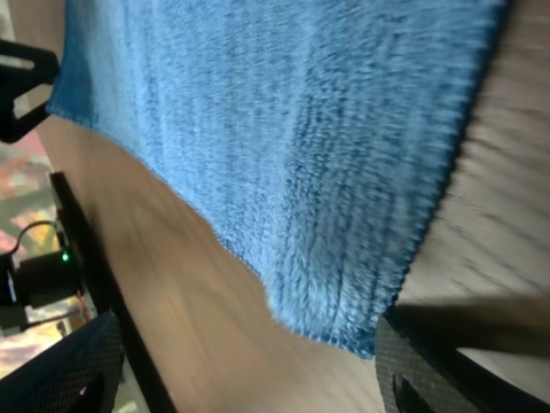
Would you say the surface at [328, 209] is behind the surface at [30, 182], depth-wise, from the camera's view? no
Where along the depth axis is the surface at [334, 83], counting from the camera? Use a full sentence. Seen from the camera, the surface at [334, 83] lies at a depth of 3.5 inches.
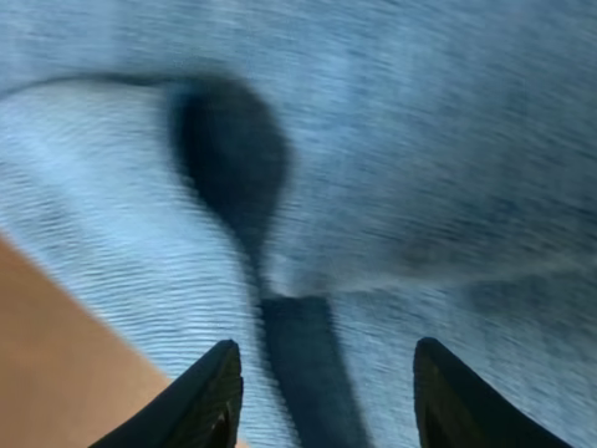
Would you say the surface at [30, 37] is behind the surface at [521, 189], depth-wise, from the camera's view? yes
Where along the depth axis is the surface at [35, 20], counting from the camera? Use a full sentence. Seen from the camera, the surface at [35, 20] lies at a depth of 5.6 inches.
